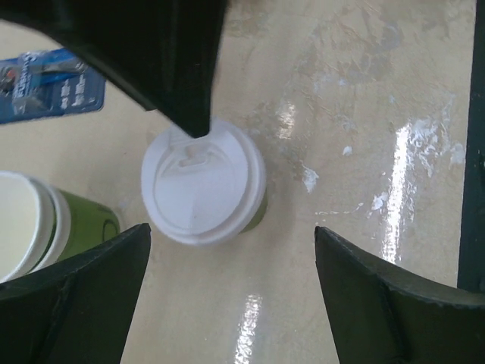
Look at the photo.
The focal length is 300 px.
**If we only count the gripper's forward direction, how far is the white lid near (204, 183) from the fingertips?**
49 mm.

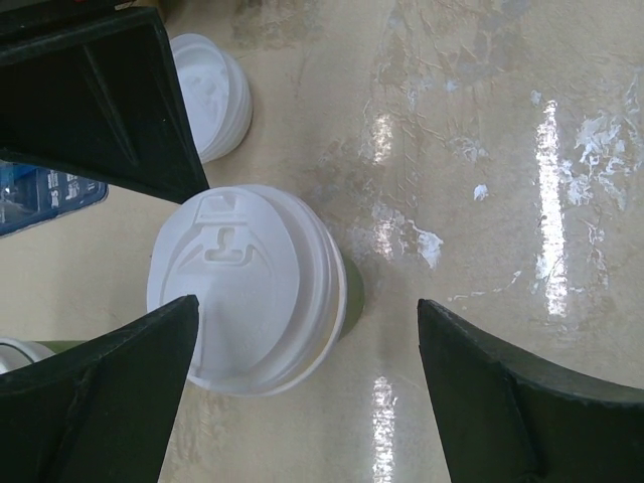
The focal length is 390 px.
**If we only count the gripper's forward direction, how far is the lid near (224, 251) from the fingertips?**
21 mm.

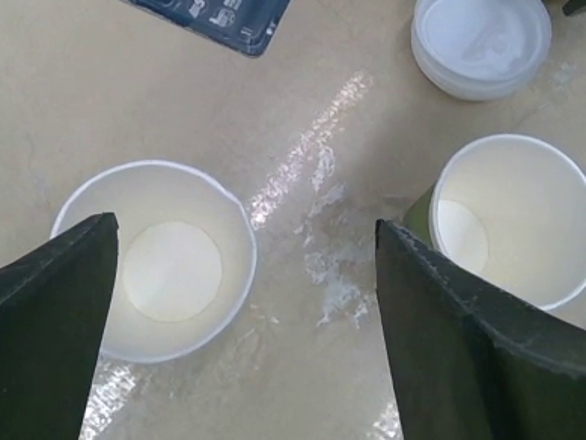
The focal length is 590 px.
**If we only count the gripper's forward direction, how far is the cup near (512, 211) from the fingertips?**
124 mm.

